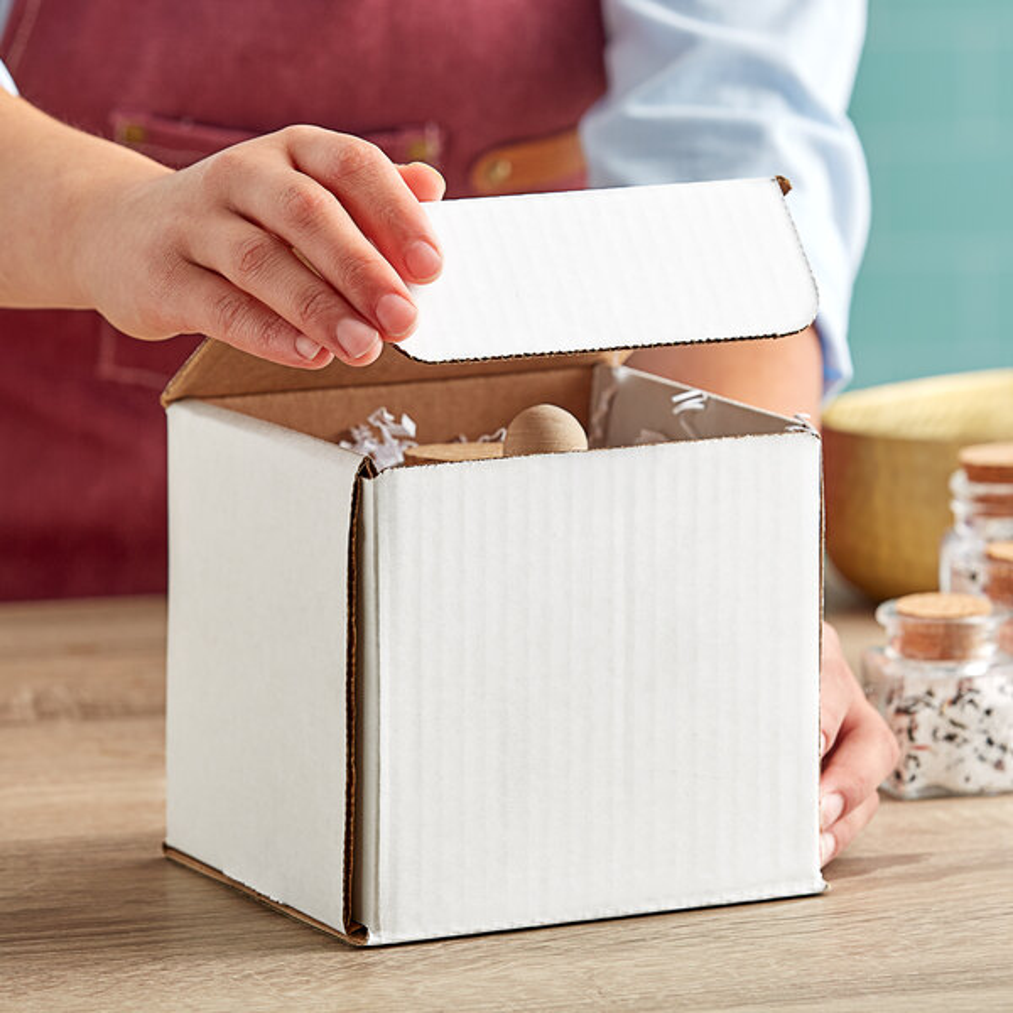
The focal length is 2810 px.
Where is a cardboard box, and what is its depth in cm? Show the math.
Location: (510, 593)
Edge pixels: (321, 924), (740, 181)
Apparent size = √((740 - 321)² + (924 - 181)²) = 853 px
Physical size ≈ 24.5 cm
Distance from the camera = focal length × physical size / apparent size = 2810 × 24.5 / 853 = 80.7 cm
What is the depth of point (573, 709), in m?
0.802
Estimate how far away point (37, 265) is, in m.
0.928
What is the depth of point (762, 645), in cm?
82.1
